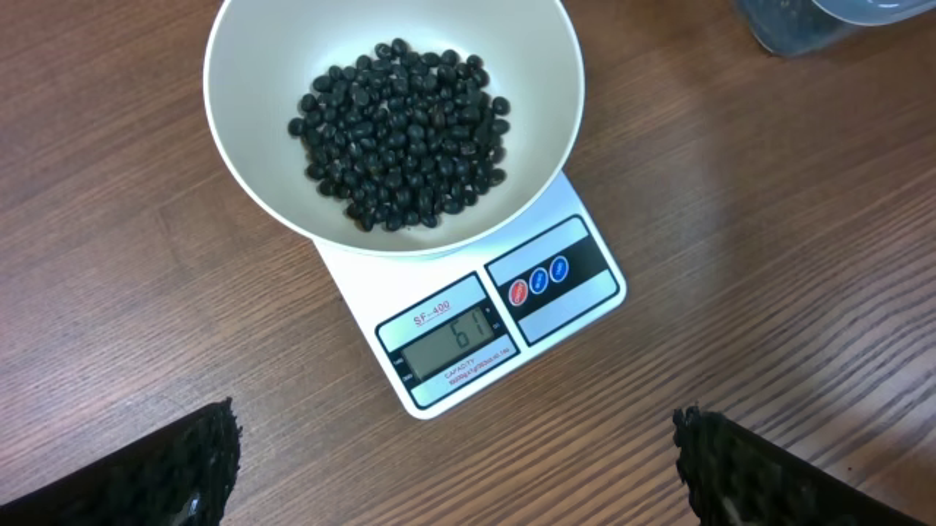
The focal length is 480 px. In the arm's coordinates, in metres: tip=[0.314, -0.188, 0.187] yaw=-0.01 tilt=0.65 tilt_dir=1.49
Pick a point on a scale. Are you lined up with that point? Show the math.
Scale: at (585, 300)
Going straight down, the gripper lands at: (450, 380)
Error right in the image ≈ 0.081 m
Error up in the image ≈ 0.048 m
Image right, in the arm's axes = (cos(yaw), sin(yaw)) = (cos(-0.01), sin(-0.01)) = (1.000, -0.010)
Image up, in the arm's axes = (-sin(yaw), cos(yaw)) = (0.010, 1.000)
Move = error right × image right + error up × image up = 0.081 × (1.000, -0.010) + 0.048 × (0.010, 1.000) = (0.081, 0.047) m
Target = tip + move = (0.314, -0.188) + (0.081, 0.047) = (0.395, -0.141) m
Length of the move = √(0.081² + 0.047²) = 0.094 m
Lined up (within 0.02 m)? 0.094 ≥ 0.02, so no
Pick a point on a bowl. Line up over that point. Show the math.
Bowl: at (249, 161)
Going straight down, the gripper lands at: (450, 380)
Error right in the image ≈ -0.095 m
Error up in the image ≈ 0.100 m
Image right, in the arm's axes = (cos(yaw), sin(yaw)) = (cos(-0.01), sin(-0.01)) = (1.000, -0.010)
Image up, in the arm's axes = (-sin(yaw), cos(yaw)) = (0.010, 1.000)
Move = error right × image right + error up × image up = -0.095 × (1.000, -0.010) + 0.100 × (0.010, 1.000) = (-0.094, 0.101) m
Target = tip + move = (0.314, -0.188) + (-0.094, 0.101) = (0.220, -0.087) m
Length of the move = √((-0.094)² + 0.101²) = 0.138 m
Lined up before the move (within 0.02 m)? 0.138 ≥ 0.02, so no
